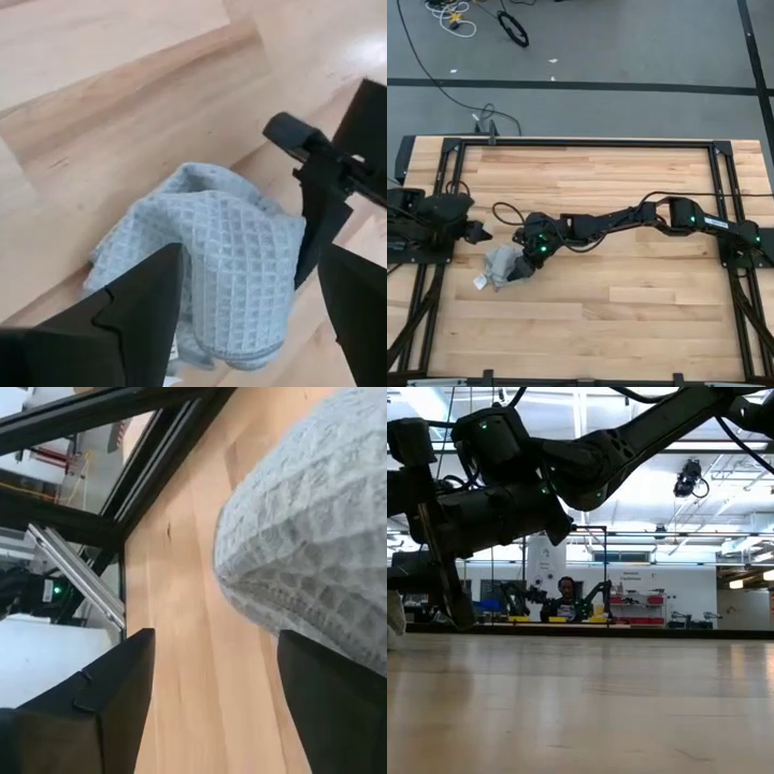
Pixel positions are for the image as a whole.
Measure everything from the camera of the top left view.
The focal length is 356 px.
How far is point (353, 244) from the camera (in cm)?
37.0
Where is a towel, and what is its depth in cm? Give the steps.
Position in the image: (222, 263)
Endpoints: (143, 196), (274, 355)
Size in pixels = sqrt((274 - 143)^2 + (355 - 196)^2) = 206 px
True size ≈ 10.8 cm
Distance from the camera = focal length * true size / size in pixels = 356 * 10.8 / 206 = 18.7 cm
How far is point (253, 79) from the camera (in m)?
0.276
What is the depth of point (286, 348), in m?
0.313
